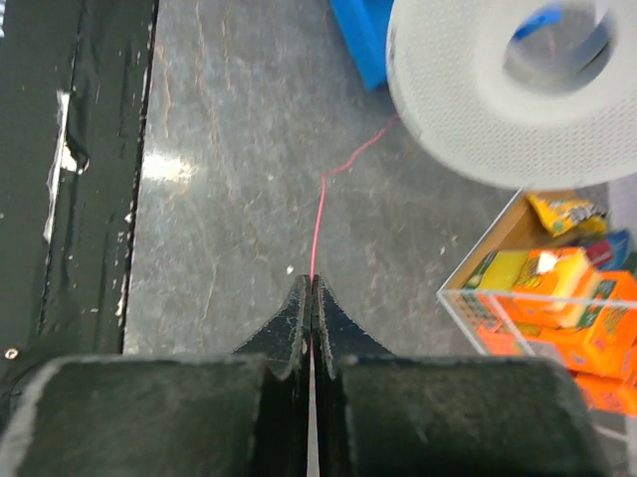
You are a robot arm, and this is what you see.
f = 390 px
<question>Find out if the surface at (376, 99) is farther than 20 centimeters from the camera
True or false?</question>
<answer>True.</answer>
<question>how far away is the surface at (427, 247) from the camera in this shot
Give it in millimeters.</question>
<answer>478 millimeters or so.</answer>
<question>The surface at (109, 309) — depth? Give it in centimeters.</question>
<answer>33.5 centimeters or so.</answer>
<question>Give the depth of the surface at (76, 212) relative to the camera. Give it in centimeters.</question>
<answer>33.3 centimeters.</answer>
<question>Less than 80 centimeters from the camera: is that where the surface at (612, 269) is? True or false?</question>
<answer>True.</answer>
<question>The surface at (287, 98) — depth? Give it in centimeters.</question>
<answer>It's about 42.7 centimeters away.</answer>
